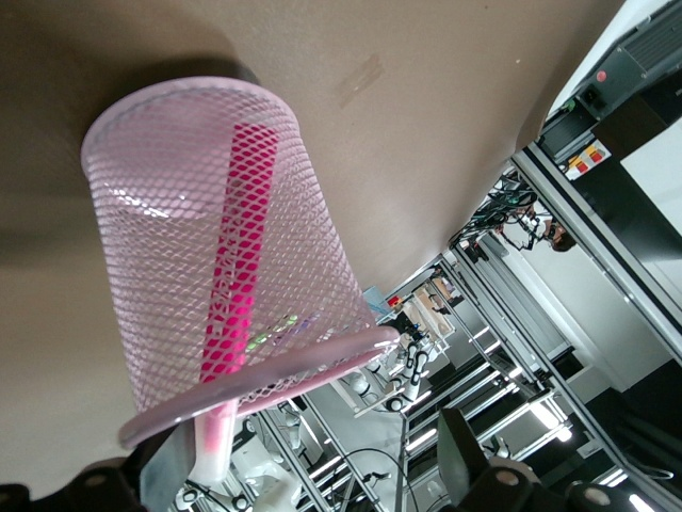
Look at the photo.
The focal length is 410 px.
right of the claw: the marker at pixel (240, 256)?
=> No
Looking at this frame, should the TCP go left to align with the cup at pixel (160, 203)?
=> Yes
